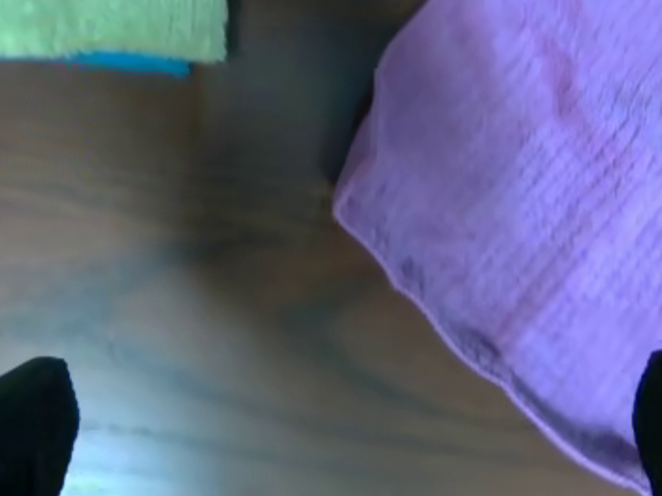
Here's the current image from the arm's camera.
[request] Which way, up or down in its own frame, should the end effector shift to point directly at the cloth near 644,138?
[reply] down
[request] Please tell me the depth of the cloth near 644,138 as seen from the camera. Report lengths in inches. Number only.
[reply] 11.6
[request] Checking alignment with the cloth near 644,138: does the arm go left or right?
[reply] right
